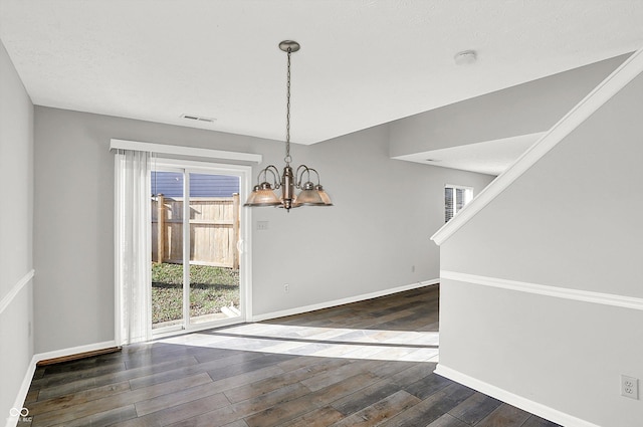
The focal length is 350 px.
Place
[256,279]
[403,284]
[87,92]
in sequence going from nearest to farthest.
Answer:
[87,92]
[256,279]
[403,284]

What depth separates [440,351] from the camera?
3.19 metres

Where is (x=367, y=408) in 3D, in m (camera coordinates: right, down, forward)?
(0.35, 1.48, 2.63)

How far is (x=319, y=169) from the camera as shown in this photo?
17.3ft

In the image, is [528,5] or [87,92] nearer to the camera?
[528,5]

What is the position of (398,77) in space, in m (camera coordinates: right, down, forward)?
(0.60, -1.06, 2.71)

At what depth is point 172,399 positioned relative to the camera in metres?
2.76

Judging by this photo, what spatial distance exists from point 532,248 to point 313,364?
2193mm

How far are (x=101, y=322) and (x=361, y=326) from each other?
117 inches

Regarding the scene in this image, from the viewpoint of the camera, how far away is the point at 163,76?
2666 millimetres

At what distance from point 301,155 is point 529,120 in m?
2.90

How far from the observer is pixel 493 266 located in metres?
2.80

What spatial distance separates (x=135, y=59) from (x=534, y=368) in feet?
11.8

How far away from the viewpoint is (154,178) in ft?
13.3

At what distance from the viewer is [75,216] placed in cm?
353

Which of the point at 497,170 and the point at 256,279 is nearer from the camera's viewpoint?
the point at 256,279

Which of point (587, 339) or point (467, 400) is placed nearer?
point (587, 339)

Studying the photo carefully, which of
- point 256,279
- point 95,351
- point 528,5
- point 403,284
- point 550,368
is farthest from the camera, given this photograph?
point 403,284

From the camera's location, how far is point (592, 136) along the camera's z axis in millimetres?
2270

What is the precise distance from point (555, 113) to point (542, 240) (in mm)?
2082

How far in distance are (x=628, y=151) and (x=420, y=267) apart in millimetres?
4905

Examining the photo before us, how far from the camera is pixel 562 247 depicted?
2.43 metres

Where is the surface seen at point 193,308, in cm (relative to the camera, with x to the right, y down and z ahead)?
(-161, 120, 438)
